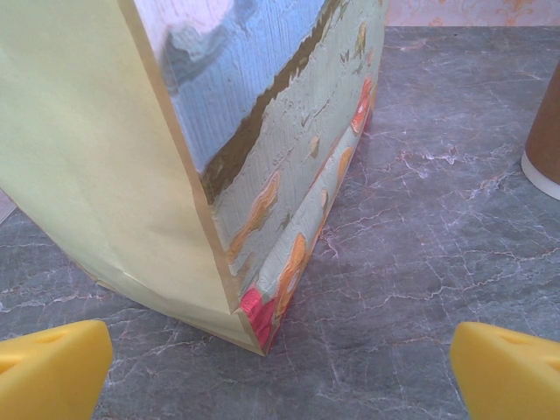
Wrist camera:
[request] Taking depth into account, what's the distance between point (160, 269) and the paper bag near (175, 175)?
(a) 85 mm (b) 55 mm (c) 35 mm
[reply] (b) 55 mm
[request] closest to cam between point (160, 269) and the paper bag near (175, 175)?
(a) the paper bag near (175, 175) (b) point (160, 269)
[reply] (a) the paper bag near (175, 175)
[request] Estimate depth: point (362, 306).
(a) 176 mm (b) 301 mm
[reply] (a) 176 mm
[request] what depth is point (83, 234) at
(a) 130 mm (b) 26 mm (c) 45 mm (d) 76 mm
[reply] (a) 130 mm
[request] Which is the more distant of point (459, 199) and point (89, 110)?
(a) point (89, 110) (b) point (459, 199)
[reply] (b) point (459, 199)
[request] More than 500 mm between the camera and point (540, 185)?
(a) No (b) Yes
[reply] (a) No
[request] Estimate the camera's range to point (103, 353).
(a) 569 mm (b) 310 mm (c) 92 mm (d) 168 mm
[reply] (c) 92 mm
